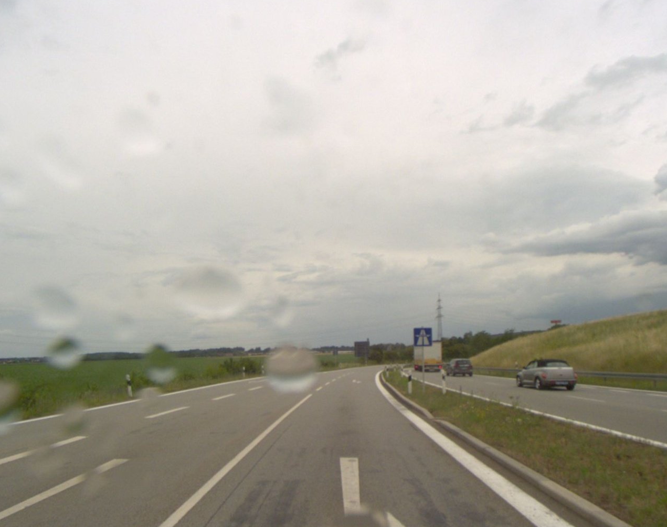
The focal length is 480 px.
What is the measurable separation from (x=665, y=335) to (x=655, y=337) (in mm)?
988

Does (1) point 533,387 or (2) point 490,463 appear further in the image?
(1) point 533,387

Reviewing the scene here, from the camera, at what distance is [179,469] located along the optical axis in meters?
6.77

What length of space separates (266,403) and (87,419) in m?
5.94

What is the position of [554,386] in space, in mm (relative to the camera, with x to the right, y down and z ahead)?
(10030, 5539, 20861)

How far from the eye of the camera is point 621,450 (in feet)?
22.9

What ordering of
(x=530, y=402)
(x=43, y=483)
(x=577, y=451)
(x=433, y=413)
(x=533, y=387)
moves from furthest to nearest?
(x=533, y=387)
(x=530, y=402)
(x=433, y=413)
(x=577, y=451)
(x=43, y=483)

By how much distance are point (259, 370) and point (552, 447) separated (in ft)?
142

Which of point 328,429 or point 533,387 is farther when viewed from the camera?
point 533,387

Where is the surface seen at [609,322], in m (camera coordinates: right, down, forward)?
(32.84, 7.14, 56.49)

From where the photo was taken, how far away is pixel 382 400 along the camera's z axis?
59.0 ft

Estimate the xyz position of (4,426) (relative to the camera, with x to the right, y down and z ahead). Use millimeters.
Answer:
(-9057, 4442, 12551)

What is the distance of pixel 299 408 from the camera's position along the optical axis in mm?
14969

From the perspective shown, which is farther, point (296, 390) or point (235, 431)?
point (296, 390)

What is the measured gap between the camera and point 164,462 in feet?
23.7

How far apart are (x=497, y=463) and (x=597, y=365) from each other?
33785mm

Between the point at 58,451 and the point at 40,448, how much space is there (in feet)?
2.37

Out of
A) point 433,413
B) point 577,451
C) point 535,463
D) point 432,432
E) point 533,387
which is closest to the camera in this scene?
point 535,463

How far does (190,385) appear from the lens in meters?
27.3

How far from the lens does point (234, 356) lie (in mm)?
45526

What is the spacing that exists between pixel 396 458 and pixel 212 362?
118 ft

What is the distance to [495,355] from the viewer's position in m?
57.5

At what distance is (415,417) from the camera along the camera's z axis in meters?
12.7
